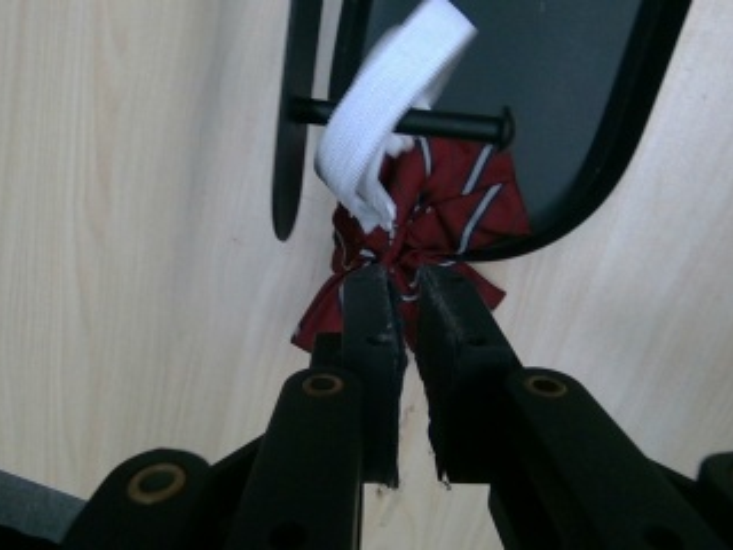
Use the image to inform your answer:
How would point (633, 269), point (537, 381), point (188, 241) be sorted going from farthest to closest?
1. point (188, 241)
2. point (633, 269)
3. point (537, 381)

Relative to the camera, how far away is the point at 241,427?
33.9cm

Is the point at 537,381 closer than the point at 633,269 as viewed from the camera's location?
Yes

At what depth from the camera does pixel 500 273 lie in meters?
0.29

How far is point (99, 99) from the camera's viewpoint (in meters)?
0.29

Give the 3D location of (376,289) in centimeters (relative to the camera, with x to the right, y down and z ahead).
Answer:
(0.2, 0.3, 9.9)

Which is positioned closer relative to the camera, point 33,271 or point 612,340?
point 612,340

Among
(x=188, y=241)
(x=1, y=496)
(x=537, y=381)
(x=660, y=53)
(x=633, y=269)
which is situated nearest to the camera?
(x=537, y=381)

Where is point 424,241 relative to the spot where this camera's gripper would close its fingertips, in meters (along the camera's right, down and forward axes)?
(0.023, -0.025, 0.150)

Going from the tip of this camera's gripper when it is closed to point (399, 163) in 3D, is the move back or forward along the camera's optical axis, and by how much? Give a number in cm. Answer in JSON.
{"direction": "forward", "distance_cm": 12.9}

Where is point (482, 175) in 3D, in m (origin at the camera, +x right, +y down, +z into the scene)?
(0.062, -0.054, 0.268)

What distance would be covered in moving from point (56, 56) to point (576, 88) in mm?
297

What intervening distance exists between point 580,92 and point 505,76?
0.131 ft

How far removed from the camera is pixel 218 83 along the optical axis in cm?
28.3

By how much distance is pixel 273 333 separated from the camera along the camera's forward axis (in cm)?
31.8

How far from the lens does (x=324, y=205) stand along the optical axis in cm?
29.2

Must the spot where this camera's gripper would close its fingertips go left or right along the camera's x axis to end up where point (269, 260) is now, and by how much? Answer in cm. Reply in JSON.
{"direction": "left", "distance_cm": 6.8}

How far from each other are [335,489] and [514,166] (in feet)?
0.82

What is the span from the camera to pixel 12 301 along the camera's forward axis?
337mm

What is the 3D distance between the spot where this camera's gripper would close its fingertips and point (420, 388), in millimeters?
213

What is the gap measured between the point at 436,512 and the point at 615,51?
0.30 meters

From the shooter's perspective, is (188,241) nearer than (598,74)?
No

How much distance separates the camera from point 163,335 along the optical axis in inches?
12.94

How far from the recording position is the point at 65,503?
1.22 m

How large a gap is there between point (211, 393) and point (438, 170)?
0.21m

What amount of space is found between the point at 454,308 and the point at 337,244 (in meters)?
0.20

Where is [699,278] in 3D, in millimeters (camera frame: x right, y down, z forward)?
(185, 2, 276)
